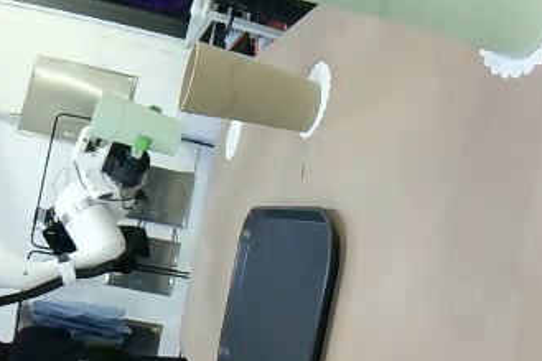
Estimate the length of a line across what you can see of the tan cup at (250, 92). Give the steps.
Actual size: about 7.1 cm
Opposite edges: (245, 120), (257, 60)
Size in pixels = sqrt((257 - 245)^2 + (120 - 60)^2) = 61 px
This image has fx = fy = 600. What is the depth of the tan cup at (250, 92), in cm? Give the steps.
Distance = focal length * actual size / size in pixels = 600 * 7.1 / 61 = 69.8 cm
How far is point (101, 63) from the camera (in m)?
4.40
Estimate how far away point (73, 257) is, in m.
1.18
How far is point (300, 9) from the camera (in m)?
2.52
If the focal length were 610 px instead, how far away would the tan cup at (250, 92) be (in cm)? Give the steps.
Distance = focal length * actual size / size in pixels = 610 * 7.1 / 61 = 71.0 cm
